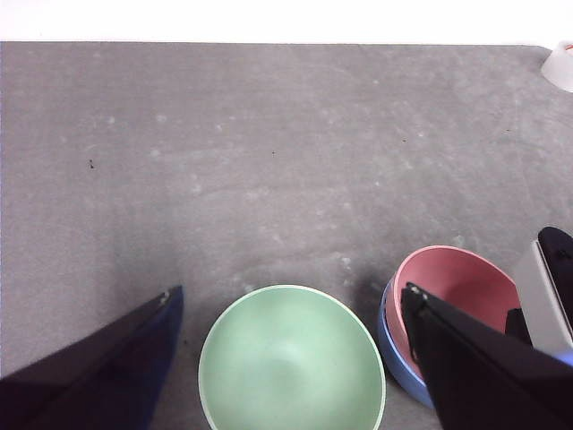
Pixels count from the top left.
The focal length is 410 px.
Now find how far the spot at pixel (249, 108) is from the blue bowl @ (394, 350). Give it in cm. No need to be exact.
44

what is distance of the blue bowl @ (394, 350) to the camera
Give it in cm. No need to be exact.
36

Tell me: the spot at pixel (408, 90) or the green bowl @ (291, 359), which is nearer the camera?
green bowl @ (291, 359)

Which object, the spot at pixel (397, 62) or the red bowl @ (457, 282), has more distance to the camera?
spot at pixel (397, 62)

what's the real distance the red bowl @ (457, 282) to the green bowl @ (291, 359)
Give it in cm. No need to be exact.
19

How far back from the spot at pixel (139, 290) is the spot at pixel (175, 124) along the optical axis (cm)? No need to be exact.
17

Which would the camera see as farther away: the spot at pixel (249, 108) or the spot at pixel (307, 409)?
spot at pixel (249, 108)

